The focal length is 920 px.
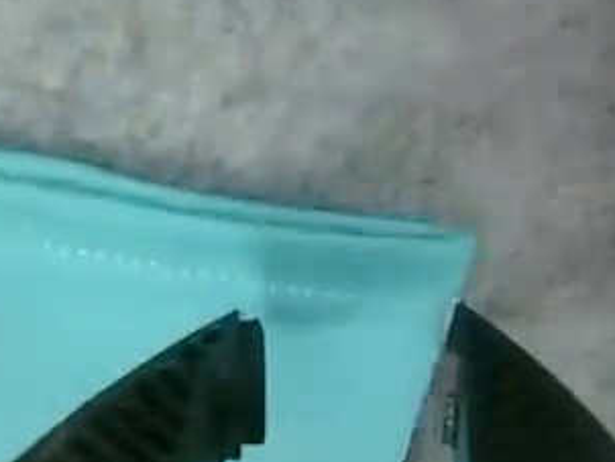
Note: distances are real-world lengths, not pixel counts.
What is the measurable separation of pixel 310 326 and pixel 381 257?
0.049 ft

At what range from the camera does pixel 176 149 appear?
11.7cm

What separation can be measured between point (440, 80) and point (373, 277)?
3.0 cm

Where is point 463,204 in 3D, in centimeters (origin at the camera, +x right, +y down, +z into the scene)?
(2.0, -0.3, 11.9)

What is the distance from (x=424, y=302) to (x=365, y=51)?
3.8cm

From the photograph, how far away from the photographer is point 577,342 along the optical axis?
133mm

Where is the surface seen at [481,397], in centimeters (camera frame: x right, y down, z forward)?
(2.1, 2.0, 11.0)

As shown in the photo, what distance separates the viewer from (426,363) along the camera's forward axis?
0.433 feet

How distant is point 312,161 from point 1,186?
4.0cm

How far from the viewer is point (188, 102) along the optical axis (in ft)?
0.37

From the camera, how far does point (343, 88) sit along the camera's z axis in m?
0.11

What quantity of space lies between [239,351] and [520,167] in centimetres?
4.4

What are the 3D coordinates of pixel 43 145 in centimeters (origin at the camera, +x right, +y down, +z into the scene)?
(-3.4, -1.1, 11.8)

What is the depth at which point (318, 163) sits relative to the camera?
117mm

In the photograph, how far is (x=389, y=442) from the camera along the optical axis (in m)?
0.14

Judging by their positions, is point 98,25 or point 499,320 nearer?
point 98,25

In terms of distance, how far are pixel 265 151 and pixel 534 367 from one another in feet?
0.14

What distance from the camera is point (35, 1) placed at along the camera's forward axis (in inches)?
4.15

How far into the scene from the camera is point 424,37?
10.4cm
